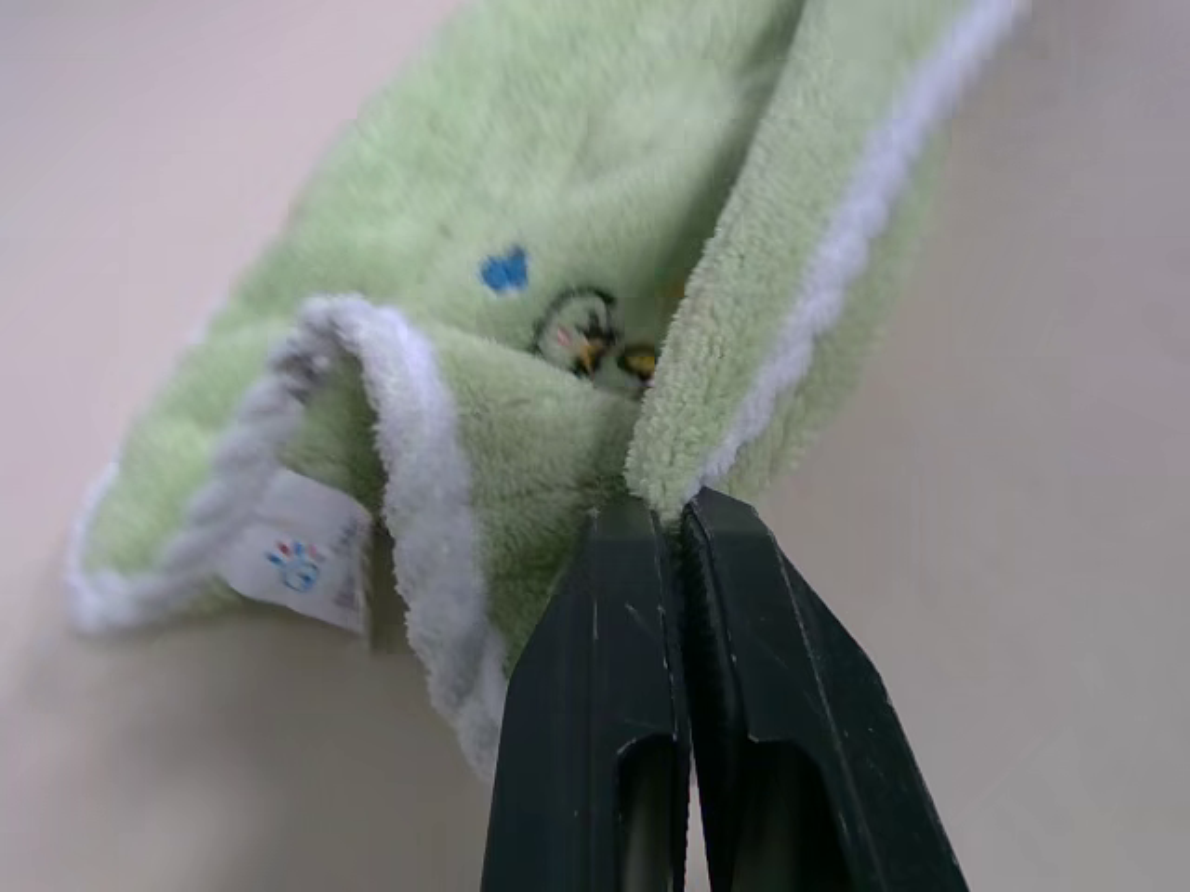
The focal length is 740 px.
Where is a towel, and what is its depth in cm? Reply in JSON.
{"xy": [588, 268], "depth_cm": 14.3}
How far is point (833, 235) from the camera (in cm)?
10.4
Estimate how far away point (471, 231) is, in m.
0.159
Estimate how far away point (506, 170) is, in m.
0.166
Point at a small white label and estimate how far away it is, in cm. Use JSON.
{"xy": [300, 556], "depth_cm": 13.5}
